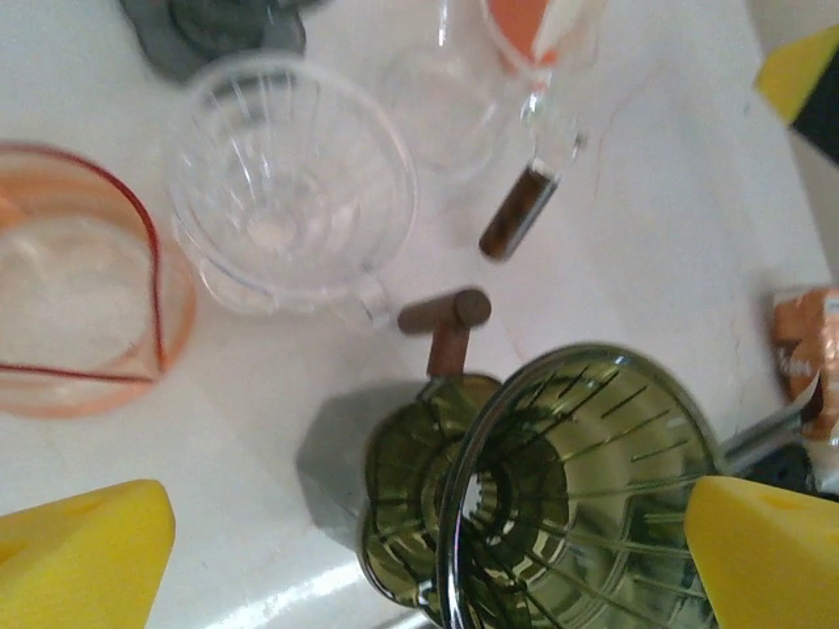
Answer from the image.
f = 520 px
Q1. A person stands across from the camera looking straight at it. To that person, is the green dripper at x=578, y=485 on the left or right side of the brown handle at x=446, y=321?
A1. Left.

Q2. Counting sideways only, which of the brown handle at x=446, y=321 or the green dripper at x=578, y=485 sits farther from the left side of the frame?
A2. The green dripper.

